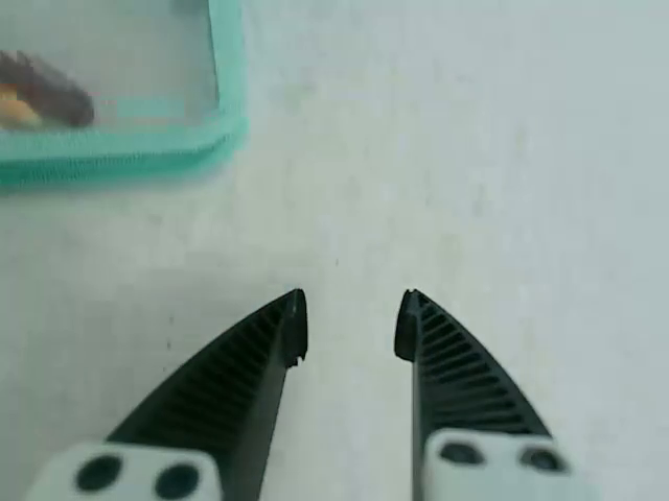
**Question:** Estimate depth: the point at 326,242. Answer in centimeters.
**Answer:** The estimated depth of the point at 326,242 from the camera is 23.2 cm.

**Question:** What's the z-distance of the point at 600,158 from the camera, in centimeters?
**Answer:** The estimated depth of the point at 600,158 from the camera is 27.0 cm.

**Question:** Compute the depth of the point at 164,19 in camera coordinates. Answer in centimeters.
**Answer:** Along the camera's viewing axis, the point at 164,19 is 26.9 cm out.

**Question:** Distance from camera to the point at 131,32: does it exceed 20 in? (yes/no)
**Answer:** no

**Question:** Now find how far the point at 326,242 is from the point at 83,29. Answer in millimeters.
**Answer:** The point at 326,242 lies at a distance from the point at 83,29 of about 179 mm.

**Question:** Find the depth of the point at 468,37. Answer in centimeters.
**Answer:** From where the picture was taken, the point at 468,37 is about 29.9 cm away.

